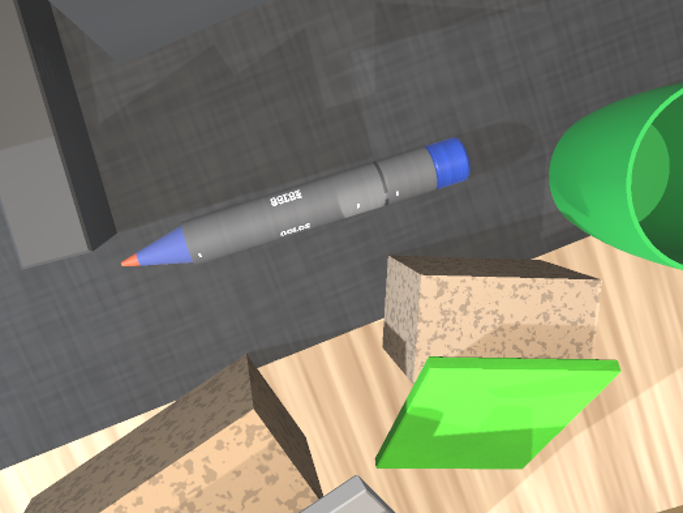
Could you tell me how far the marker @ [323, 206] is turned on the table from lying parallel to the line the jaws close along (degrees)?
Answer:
17
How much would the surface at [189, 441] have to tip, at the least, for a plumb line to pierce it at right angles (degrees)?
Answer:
90
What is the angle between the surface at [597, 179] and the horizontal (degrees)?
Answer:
88
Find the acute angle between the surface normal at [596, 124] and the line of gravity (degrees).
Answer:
84
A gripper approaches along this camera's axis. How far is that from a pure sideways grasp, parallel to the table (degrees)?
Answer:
78
